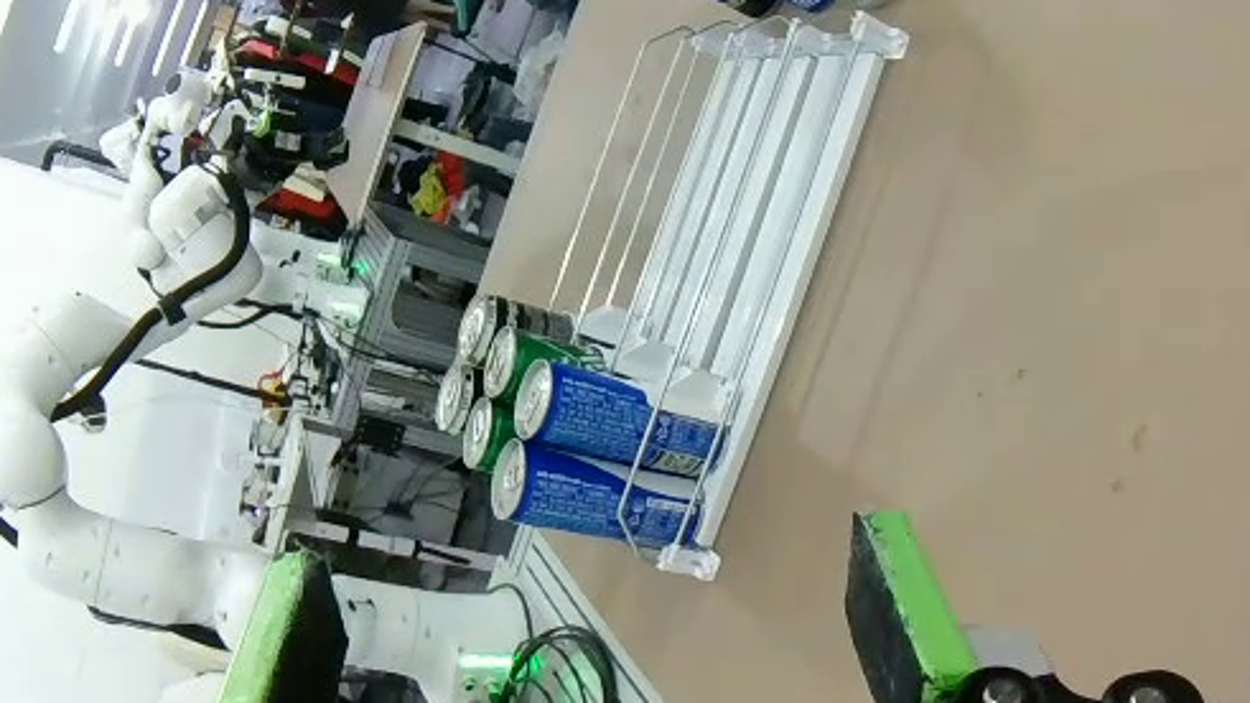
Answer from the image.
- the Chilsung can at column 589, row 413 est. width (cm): 4.9
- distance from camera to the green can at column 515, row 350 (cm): 62.0
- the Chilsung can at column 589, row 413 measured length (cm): 13.6
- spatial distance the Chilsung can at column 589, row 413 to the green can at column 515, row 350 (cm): 8.9
